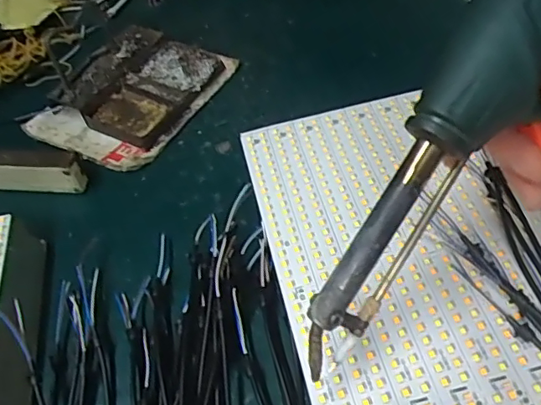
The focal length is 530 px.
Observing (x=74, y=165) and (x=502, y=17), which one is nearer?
(x=502, y=17)

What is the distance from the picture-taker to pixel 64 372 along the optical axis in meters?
0.29

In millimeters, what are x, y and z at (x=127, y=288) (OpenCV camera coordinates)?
(-89, 54, 330)

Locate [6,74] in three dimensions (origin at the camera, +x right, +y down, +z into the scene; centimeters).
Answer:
(-24.0, -11.6, 47.9)

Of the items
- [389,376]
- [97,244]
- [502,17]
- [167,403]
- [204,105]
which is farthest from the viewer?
[204,105]

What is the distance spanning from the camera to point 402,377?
239 millimetres

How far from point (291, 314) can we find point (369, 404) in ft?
0.19

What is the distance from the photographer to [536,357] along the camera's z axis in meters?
0.24

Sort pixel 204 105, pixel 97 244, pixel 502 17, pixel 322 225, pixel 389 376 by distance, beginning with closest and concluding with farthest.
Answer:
pixel 502 17
pixel 389 376
pixel 322 225
pixel 97 244
pixel 204 105

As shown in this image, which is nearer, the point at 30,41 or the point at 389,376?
the point at 389,376

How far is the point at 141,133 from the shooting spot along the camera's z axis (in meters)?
0.41

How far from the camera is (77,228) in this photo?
14.31 inches

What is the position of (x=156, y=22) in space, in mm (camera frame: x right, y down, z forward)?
(-111, -175, 512)

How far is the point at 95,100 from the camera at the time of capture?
1.371 feet

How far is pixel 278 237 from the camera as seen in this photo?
29.9 centimetres

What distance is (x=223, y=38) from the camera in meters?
0.49

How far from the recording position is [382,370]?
24.2 centimetres

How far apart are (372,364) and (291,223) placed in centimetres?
9.4

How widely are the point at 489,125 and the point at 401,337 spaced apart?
107 millimetres

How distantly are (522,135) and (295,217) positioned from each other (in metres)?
0.13

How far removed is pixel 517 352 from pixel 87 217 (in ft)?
0.92

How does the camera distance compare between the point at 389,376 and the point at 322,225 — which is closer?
the point at 389,376

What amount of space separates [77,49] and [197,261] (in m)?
0.29
